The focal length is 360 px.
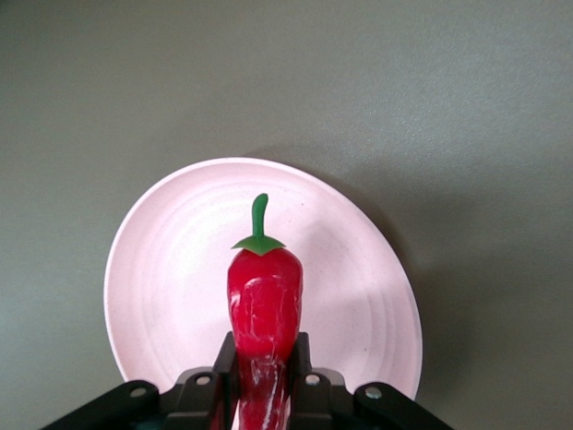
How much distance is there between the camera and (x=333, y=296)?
208mm

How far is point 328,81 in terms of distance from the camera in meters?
0.20

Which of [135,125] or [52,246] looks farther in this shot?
[52,246]

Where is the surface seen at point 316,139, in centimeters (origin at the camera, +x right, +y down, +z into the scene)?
(1.7, -4.3, 20.4)

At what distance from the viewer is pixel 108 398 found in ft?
0.35

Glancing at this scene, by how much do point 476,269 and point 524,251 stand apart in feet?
0.08

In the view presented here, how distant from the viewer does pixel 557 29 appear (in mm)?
163

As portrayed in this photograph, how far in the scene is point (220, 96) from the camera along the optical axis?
8.64 inches

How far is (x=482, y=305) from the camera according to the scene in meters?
0.19

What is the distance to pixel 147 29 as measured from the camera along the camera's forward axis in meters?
0.23

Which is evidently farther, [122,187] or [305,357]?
[122,187]

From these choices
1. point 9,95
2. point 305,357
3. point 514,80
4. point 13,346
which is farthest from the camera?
point 13,346

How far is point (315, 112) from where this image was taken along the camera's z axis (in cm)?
20.3

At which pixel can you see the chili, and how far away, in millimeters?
(264,302), 129 millimeters

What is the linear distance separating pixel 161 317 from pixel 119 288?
0.112 feet

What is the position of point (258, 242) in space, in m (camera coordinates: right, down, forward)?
(-0.011, 0.011, 0.140)

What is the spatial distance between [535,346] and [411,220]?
3.53 inches

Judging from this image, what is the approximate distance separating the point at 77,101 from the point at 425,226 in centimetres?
24.9
